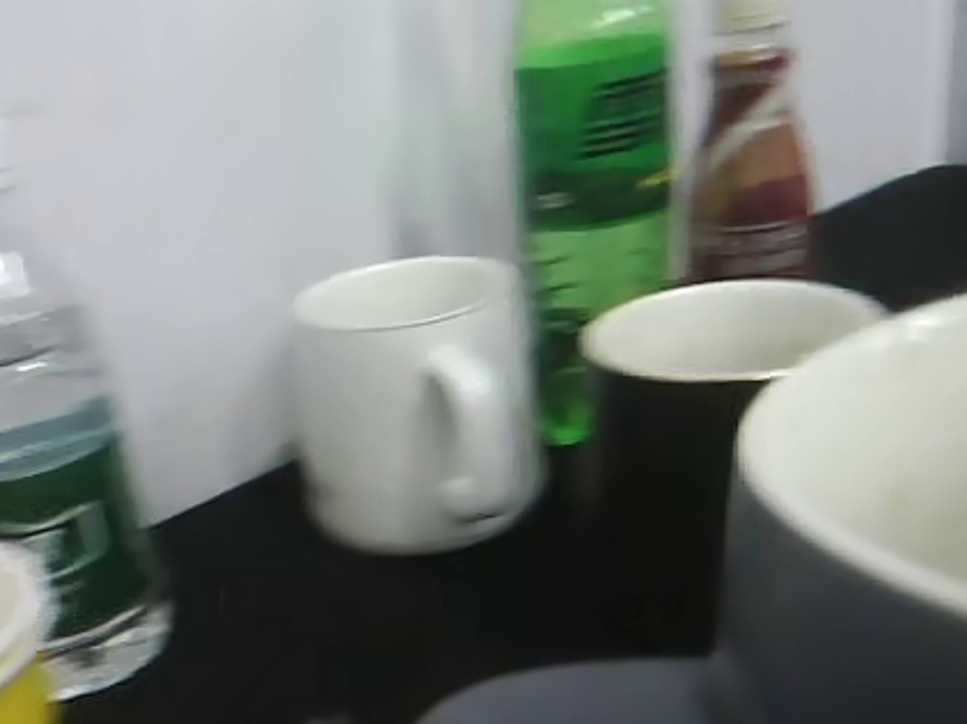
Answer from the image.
Which direction, right or left, is a sideways-moving arm going if it passes over the green soda bottle at x=592, y=83 before the white mug?
Answer:
Left
Does moving the green soda bottle at x=592, y=83 leftward, as the camera sees it, eat into the gap between it and the white mug?
Answer:
Yes
Treating the picture as a map oriented with south at the top, which is further south: the small brown-labelled bottle at x=750, y=207 or the white mug?
Answer:
The small brown-labelled bottle
Which side of centre, right or left, is the only one the small brown-labelled bottle at x=750, y=207 is present in?
Answer:
Right
